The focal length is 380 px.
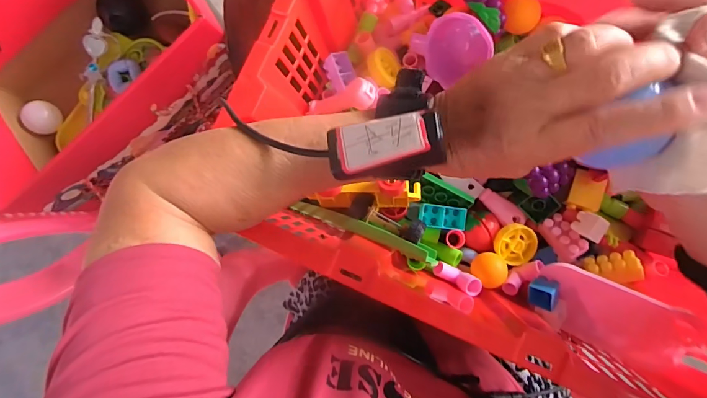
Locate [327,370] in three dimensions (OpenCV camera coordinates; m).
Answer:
(-0.020, 0.131, 0.292)

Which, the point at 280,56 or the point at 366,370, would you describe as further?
the point at 280,56

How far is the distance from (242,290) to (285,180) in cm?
22.7

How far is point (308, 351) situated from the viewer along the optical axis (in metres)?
0.31

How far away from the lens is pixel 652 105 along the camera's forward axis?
0.555ft

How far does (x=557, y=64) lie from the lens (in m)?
0.20

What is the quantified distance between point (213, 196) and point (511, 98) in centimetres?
19.6

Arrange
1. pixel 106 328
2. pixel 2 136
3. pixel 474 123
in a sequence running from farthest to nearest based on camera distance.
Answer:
pixel 2 136
pixel 474 123
pixel 106 328

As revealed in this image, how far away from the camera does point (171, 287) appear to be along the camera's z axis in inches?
8.70

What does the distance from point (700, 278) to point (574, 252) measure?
13.8 centimetres

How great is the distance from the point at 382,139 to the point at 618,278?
0.31m

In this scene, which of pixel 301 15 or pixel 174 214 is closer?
pixel 174 214

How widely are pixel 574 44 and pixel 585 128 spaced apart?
4.5 cm

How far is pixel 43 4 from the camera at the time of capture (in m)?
0.58

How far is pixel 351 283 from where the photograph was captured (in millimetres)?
304

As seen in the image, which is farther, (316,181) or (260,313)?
(260,313)

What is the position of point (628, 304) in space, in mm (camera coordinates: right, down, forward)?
(248, 95, 344)

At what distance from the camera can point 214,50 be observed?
52.8 centimetres

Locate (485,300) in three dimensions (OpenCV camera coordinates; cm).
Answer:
(13.3, 10.2, 38.4)

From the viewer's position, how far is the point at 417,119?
209 millimetres

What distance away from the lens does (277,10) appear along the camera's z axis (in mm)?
343

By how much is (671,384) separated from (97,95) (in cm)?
82.2

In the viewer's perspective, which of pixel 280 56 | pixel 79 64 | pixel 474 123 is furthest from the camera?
pixel 79 64
